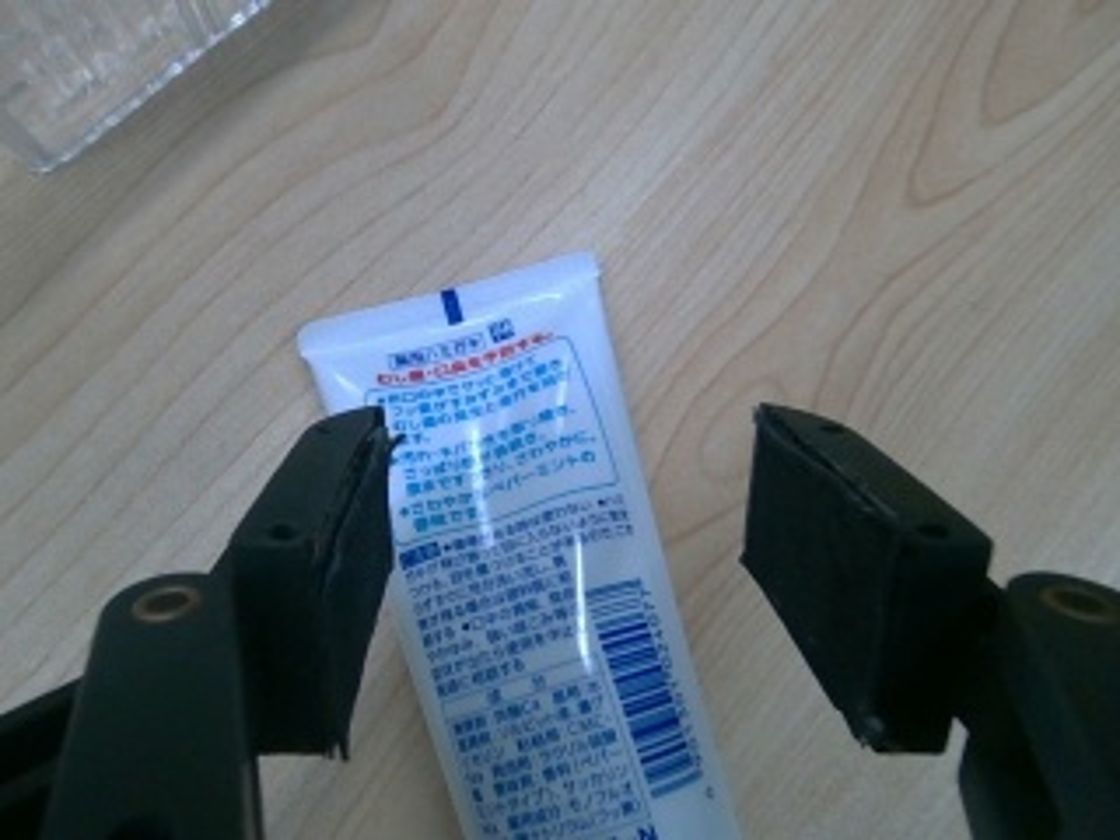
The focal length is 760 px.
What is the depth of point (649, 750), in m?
0.128
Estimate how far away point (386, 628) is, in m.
0.148
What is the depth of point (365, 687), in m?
0.145
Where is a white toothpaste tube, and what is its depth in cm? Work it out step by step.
Pixel: (530, 589)
Endpoints: (394, 610), (659, 543)
Size in pixels = sqrt((659 - 394)^2 + (610 - 543)^2) = 273 px
True size: about 4.9 cm
Depth = focal length * true size / size in pixels = 760 * 4.9 / 273 = 13.6 cm
